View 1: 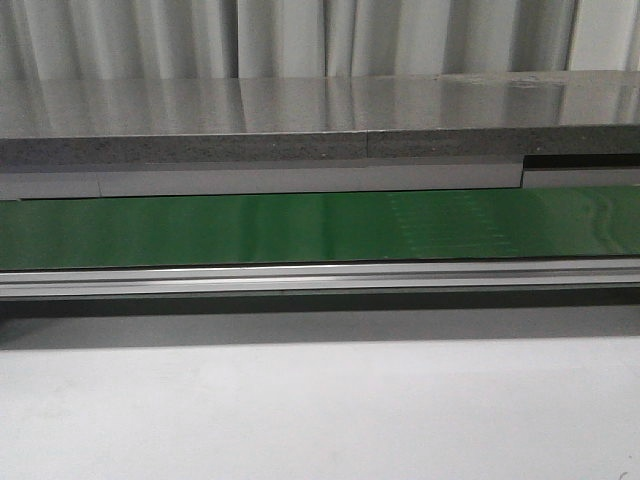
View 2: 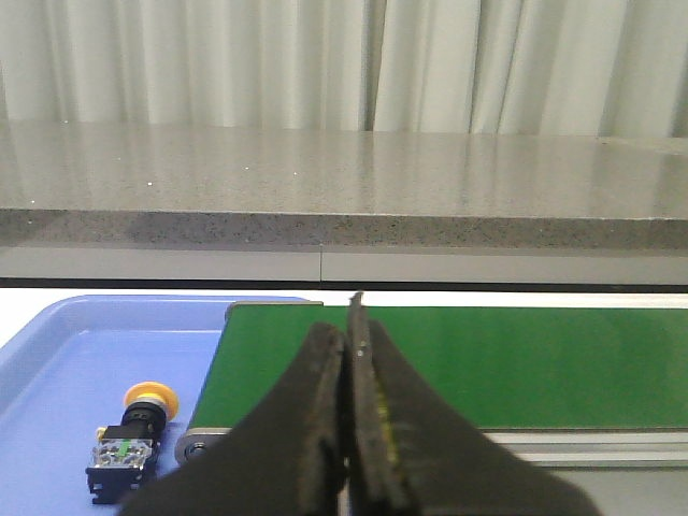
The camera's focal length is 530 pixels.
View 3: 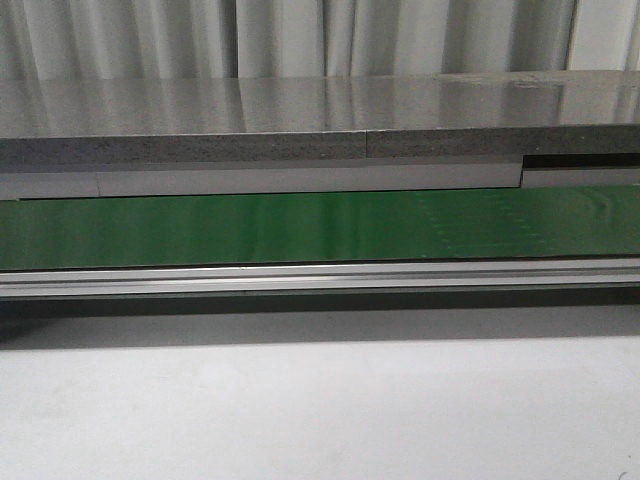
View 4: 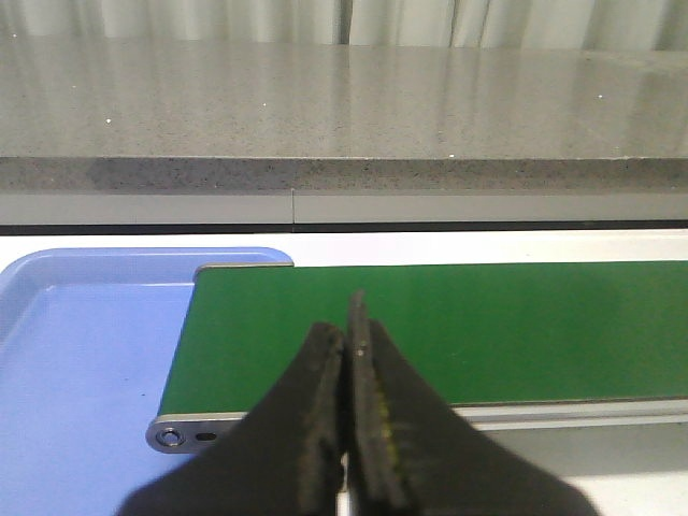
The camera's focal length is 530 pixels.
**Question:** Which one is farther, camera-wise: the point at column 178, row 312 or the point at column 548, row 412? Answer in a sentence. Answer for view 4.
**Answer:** The farther one is the point at column 178, row 312.

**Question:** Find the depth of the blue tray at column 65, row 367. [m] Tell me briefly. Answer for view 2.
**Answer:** Roughly 0.453 m.

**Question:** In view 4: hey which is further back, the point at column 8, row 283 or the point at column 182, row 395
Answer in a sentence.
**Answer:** The point at column 8, row 283 sits farther back.

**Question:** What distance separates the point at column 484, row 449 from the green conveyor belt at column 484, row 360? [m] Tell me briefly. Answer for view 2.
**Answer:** Approximately 0.321 m.

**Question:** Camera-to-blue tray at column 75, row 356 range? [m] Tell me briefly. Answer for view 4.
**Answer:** About 0.424 m.

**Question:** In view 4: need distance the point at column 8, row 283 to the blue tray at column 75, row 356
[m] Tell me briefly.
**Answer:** Somewhere around 0.099 m.

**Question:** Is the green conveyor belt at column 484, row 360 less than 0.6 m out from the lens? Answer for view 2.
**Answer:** yes

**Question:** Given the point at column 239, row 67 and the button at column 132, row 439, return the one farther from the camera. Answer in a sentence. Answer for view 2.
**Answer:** That's the point at column 239, row 67.

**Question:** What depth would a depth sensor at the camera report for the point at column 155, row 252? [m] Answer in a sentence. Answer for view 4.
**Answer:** That's 0.505 m.

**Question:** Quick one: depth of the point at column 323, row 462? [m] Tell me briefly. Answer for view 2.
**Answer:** Roughly 0.062 m.

